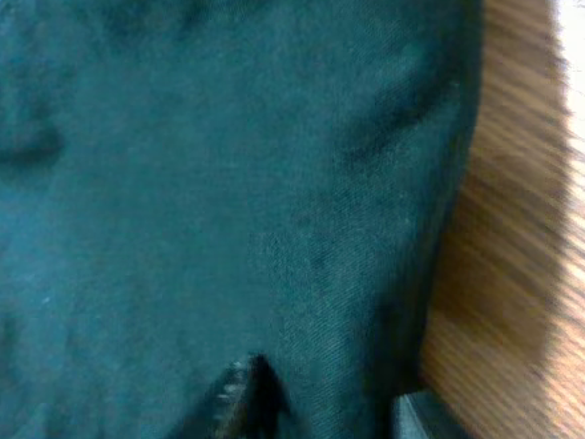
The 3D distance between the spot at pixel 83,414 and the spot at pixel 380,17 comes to 14.3 cm.
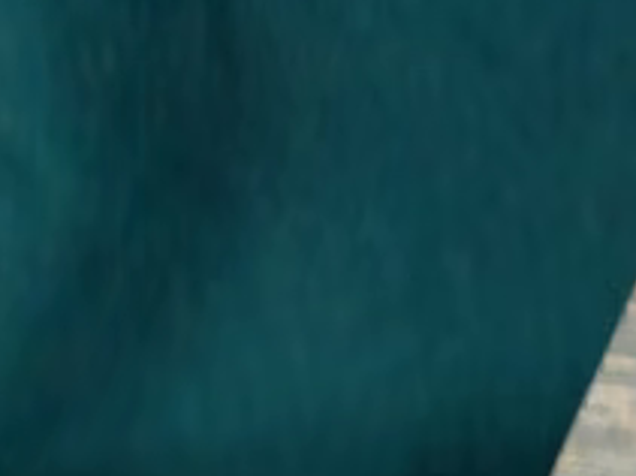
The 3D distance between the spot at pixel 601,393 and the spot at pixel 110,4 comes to 9.8 cm.
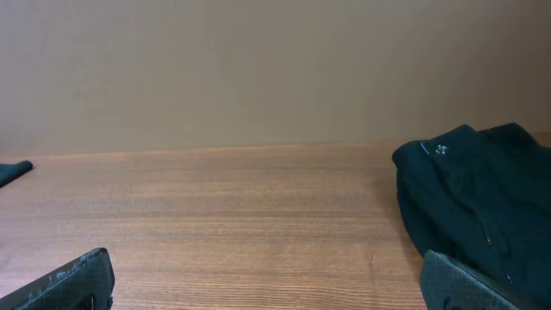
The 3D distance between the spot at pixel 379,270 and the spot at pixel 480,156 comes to 18.1 cm.
